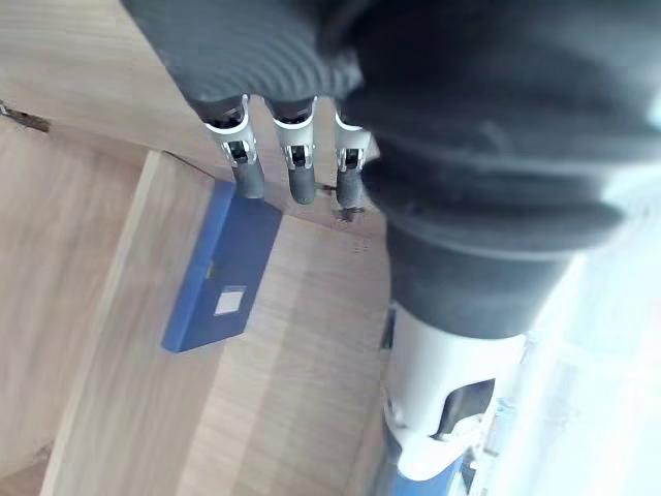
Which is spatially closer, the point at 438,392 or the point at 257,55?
the point at 257,55

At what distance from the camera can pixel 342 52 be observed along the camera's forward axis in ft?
0.197

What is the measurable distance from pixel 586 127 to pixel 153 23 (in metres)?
0.076

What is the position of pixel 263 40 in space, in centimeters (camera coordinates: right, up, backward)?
(-1.5, 4.3, -6.2)

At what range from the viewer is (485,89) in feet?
0.145

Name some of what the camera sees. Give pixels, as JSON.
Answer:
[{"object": "folder", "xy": [219, 271]}]

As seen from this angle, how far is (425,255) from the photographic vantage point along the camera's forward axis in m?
0.066

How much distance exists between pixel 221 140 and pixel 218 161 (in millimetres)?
292

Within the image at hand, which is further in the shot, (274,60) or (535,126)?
(274,60)

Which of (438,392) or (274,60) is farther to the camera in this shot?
(438,392)

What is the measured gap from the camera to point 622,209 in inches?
1.90

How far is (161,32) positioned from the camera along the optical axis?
62 mm

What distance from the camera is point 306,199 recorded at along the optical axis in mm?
180

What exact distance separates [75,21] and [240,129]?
0.222 metres

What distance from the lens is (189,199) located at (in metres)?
0.465

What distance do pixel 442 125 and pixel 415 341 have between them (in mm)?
67

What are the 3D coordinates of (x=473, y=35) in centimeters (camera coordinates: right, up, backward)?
(1.8, 3.0, -4.3)

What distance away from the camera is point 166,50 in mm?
67
